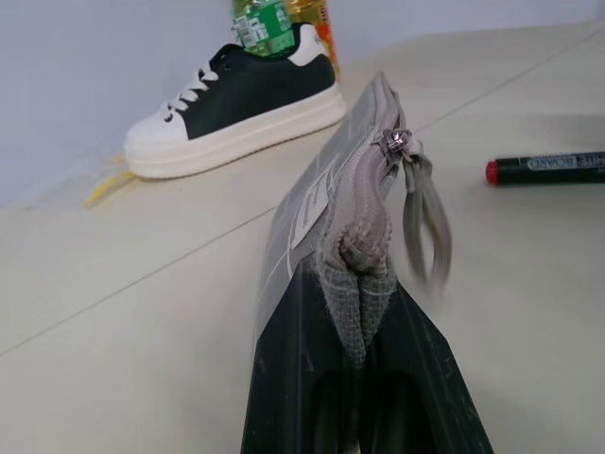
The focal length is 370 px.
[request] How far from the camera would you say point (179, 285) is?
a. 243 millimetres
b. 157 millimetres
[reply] a
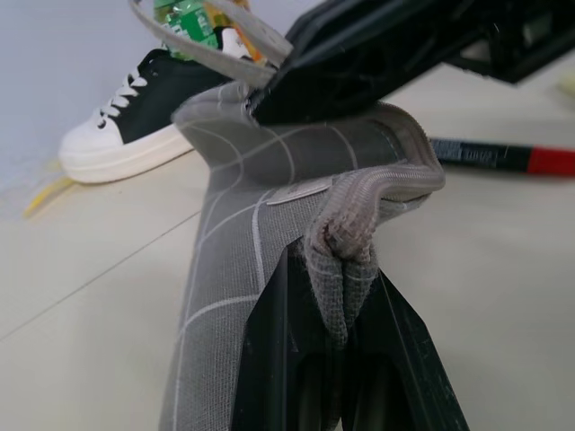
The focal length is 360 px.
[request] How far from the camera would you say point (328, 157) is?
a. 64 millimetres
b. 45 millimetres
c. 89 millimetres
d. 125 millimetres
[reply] d
